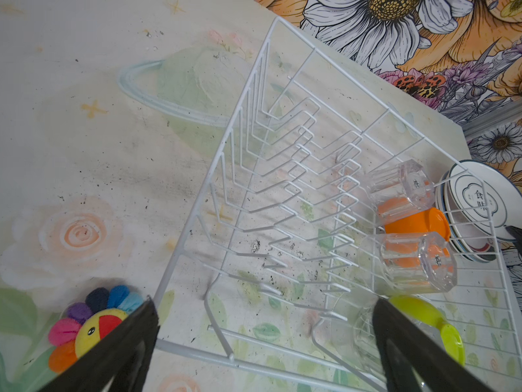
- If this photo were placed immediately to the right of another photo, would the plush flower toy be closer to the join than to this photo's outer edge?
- yes
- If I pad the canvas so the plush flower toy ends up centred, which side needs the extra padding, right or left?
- left
